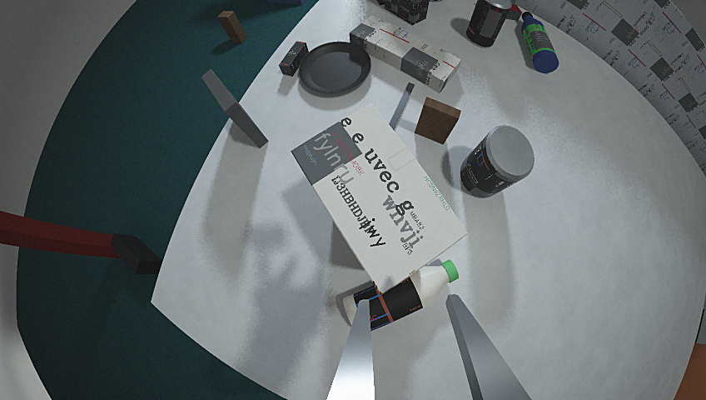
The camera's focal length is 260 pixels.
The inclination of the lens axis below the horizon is 77°.
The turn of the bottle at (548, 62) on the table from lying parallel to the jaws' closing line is 82°.
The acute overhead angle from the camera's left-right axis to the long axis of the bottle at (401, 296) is 24°.
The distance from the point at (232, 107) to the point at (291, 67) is 0.18 m.
